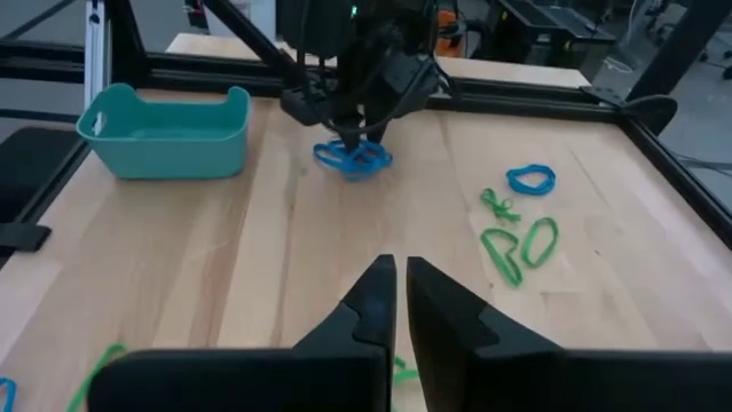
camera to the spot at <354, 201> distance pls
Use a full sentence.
The estimated depth of the spot at <354, 201> from the camera is 15.7 inches.

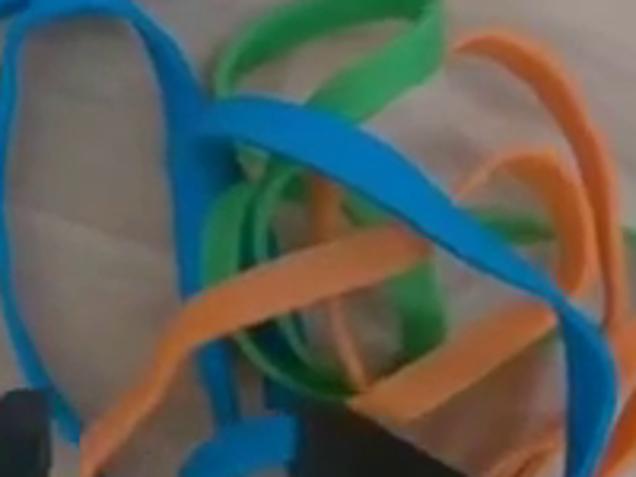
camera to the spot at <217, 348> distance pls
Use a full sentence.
The estimated depth of the spot at <217, 348> from the camera is 5.4 inches.

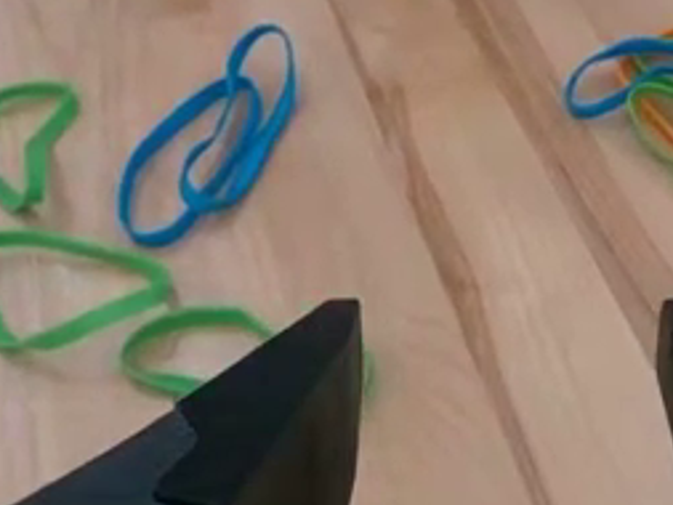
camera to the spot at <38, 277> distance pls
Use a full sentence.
The estimated depth of the spot at <38, 277> from the camera is 11.1 inches.

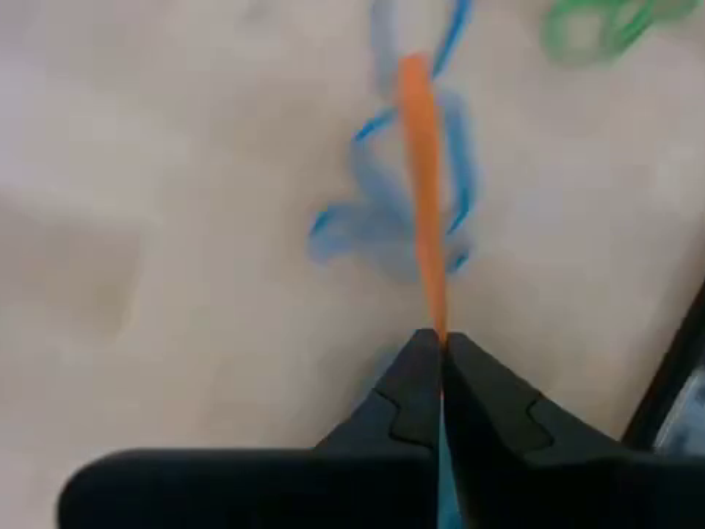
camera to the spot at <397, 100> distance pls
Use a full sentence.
The estimated depth of the spot at <397, 100> from the camera is 8.0 inches.

